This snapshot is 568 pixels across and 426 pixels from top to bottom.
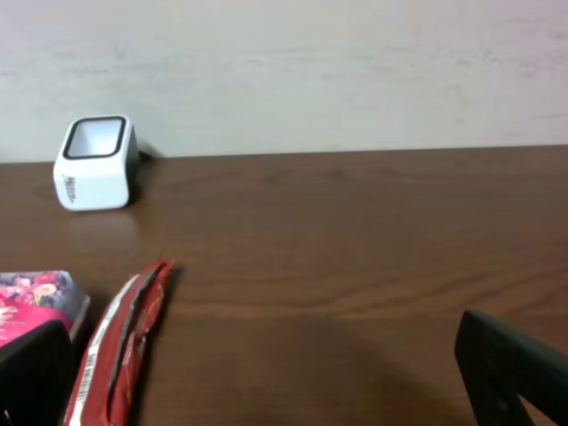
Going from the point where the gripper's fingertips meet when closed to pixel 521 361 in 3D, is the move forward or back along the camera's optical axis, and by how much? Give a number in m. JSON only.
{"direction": "back", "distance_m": 0.018}

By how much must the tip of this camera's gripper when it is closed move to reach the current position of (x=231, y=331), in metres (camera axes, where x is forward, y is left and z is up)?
(0.208, 0.035, -0.060)

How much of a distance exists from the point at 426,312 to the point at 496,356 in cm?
25.1

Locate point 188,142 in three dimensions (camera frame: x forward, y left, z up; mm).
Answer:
(591, 150, 110)

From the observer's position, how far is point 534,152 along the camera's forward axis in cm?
59.6

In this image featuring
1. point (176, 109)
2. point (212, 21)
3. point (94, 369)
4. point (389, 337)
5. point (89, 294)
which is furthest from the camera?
point (176, 109)

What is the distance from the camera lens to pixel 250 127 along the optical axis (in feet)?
1.91

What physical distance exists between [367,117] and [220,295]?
0.37 m

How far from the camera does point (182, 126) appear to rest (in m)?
0.58

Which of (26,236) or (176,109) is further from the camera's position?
(176,109)

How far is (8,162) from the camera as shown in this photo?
1.960ft

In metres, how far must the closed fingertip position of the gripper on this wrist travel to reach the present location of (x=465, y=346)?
0.05

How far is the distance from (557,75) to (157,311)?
0.61 m

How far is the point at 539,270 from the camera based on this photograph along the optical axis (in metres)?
0.36

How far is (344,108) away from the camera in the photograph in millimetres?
574

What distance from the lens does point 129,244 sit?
40.8 centimetres

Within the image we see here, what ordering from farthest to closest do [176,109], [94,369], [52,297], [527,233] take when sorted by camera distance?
[176,109] → [527,233] → [52,297] → [94,369]

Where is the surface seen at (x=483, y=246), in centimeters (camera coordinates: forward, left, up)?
(39.6, -19.7, -3.4)

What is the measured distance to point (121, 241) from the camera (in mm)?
410

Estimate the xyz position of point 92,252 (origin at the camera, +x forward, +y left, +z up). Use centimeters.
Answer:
(39.4, 20.4, -4.2)

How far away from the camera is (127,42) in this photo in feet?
1.68

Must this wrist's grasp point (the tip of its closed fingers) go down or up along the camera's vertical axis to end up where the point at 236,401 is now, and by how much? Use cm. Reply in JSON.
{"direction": "down", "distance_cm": 9.0}

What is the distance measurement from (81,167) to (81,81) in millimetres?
178

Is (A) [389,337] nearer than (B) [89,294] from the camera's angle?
Yes

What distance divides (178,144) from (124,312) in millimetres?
366

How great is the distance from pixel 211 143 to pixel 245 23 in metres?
0.18

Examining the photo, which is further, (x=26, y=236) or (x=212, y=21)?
(x=212, y=21)
